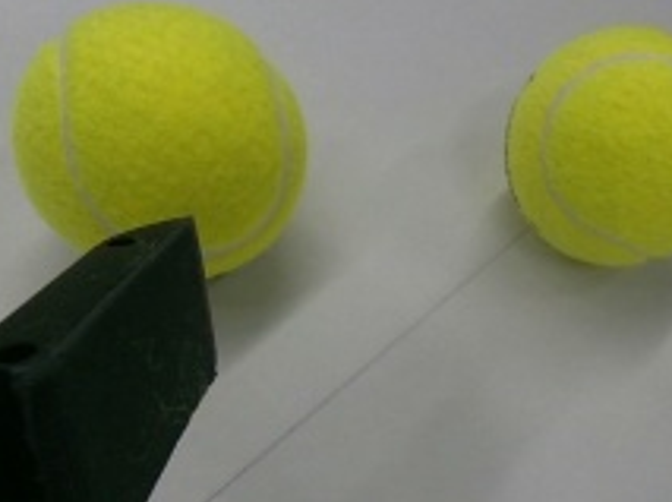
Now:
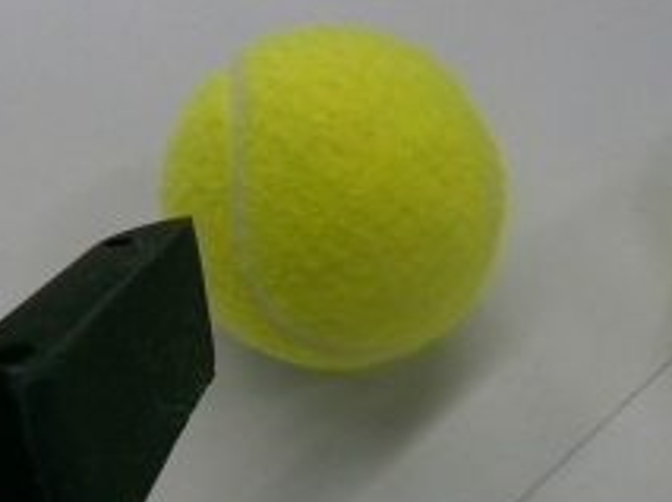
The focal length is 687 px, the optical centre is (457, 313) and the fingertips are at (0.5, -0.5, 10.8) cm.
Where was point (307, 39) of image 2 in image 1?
[121, 10]
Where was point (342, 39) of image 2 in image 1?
[149, 9]
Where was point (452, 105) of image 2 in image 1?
[242, 55]
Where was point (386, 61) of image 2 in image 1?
[185, 23]
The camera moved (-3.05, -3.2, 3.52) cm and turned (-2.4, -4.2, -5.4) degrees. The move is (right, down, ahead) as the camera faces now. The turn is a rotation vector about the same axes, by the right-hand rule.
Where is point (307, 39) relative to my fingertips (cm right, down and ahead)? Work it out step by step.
In image 1: (121, 10)
Lens distortion: small
Corrected for the turn = (121, 10) rotated by (2.4, 4.2, 5.4) degrees = (206, -43)
Disparity in x = 206 − 307 = -101 px
Pixels from centre = 206 − 457 = -251 px
Depth = (focal length × move right − pixels from centre × move ahead) ÷ disparity = (687 × (-3.05) − (-251) × 3.52) ÷ (-101) = (-2095.35 − (-883.52)) ÷ (-101) = -1211.83 ÷ (-101) = 12.0 cm
Right of the camera = (x − centre x) × depth ÷ focal length = (307 − 457) × 12.0 ÷ 687 = -2.6 cm
Down from the camera = (y − centre y) × depth ÷ focal length = (39 − 313) × 12.0 ÷ 687 = -4.8 cm
Offset = (right, down, depth) − fingertips = (-2.6, -4.8, 12.0) − (0.5, -0.5, 10.8) = (-3.1, -4.3, 1.2) cm
Is that point where the fingertips would close? no
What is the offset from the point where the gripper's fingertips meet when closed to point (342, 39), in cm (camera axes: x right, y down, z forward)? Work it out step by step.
In image 1: (149, 9)
Lens distortion: small
Corrected for the turn = (149, 9) rotated by (2.4, 4.2, 5.4) degrees = (233, -42)
Disparity in x = 233 − 342 = -109 px
Pixels from centre = 233 − 457 = -224 px
Depth = (focal length × move right − pixels from centre × move ahead) ÷ disparity = (687 × (-3.05) − (-224) × 3.52) ÷ (-109) = (-2095.35 − (-788.48)) ÷ (-109) = -1306.87 ÷ (-109) = 12.0 cm
Right of the camera = (x − centre x) × depth ÷ focal length = (342 − 457) × 12.0 ÷ 687 = -2.0 cm
Down from the camera = (y − centre y) × depth ÷ focal length = (39 − 313) × 12.0 ÷ 687 = -4.8 cm
Offset = (right, down, depth) − fingertips = (-2.0, -4.8, 12.0) − (0.5, -0.5, 10.8) = (-2.5, -4.3, 1.2) cm
Is that point where the fingertips would close? no
